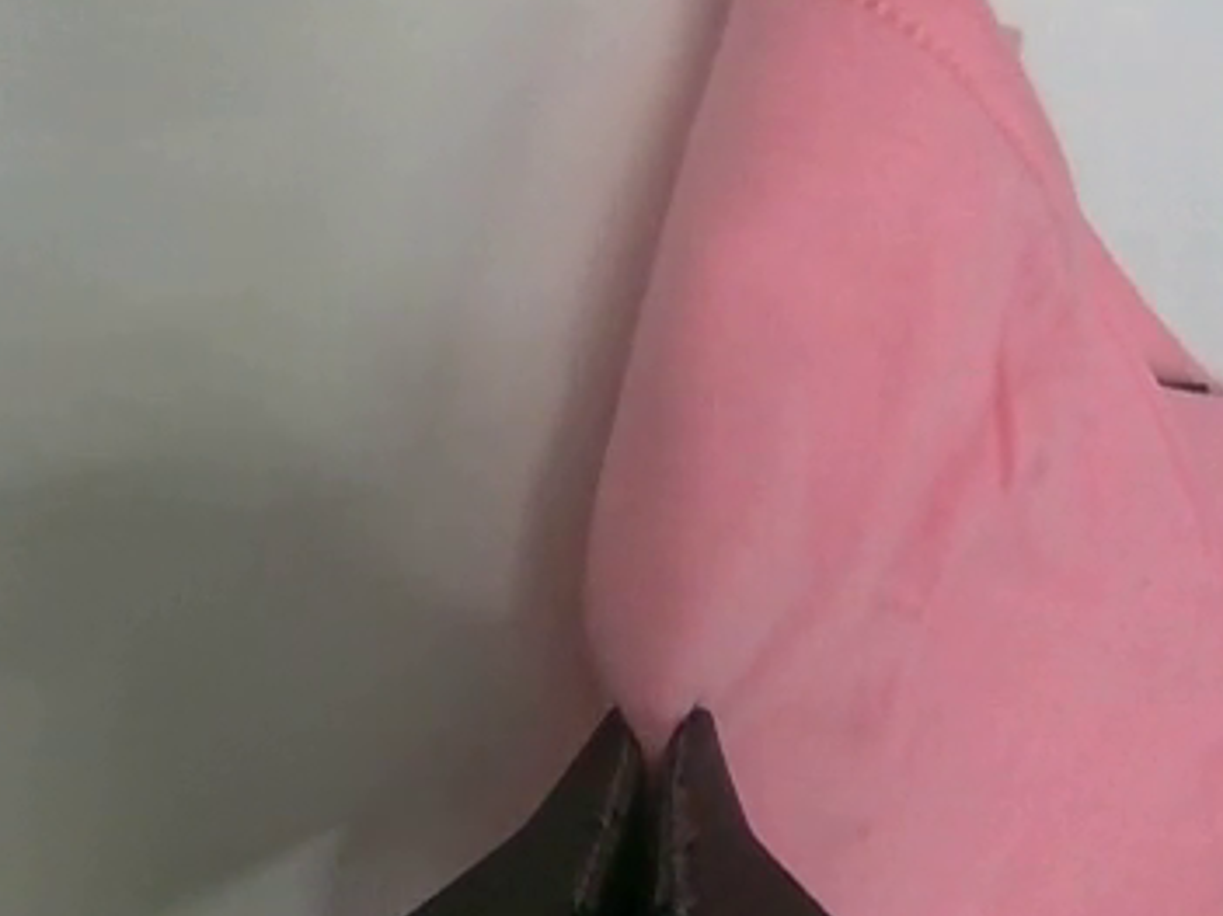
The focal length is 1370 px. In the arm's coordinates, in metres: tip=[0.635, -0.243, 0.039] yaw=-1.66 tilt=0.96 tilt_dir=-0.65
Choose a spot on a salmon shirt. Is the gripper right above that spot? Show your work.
Salmon shirt: pixel (991, 600)
Where the gripper would land: (613, 716)
Offset right in the image ~ 0.062 m
Offset up in the image ~ 0.009 m
Image right, in the arm's axes = (cos(yaw), sin(yaw)) = (cos(-1.66), sin(-1.66)) = (-0.089, -0.996)
Image up, in the arm's axes = (-sin(yaw), cos(yaw)) = (0.996, -0.089)
Move = offset right * image right + offset up * image up = 0.062 * (-0.089, -0.996) + 0.009 * (0.996, -0.089) = (0.003, -0.063) m
New position = tip + move = (0.635, -0.243) + (0.003, -0.063) = (0.638, -0.306) m
Distance to move = sqrt(0.003**2 + (-0.063)**2) = 0.063 m
Lined up (within 0.02 m)? 0.063 >= 0.02, so no
